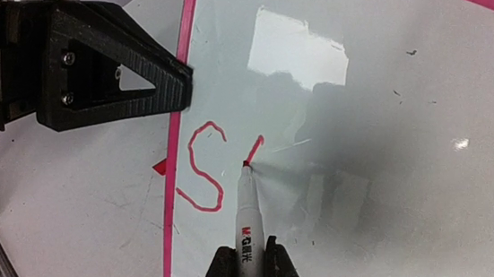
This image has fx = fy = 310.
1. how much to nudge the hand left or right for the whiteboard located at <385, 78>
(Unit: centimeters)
Probably 5.3 cm to the right.
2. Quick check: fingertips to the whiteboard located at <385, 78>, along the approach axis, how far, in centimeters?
Still 4.7 cm.
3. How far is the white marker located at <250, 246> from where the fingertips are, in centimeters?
0.5 cm in a straight line.
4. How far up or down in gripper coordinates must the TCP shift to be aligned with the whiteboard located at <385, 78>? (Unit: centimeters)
Move 4.5 cm up.
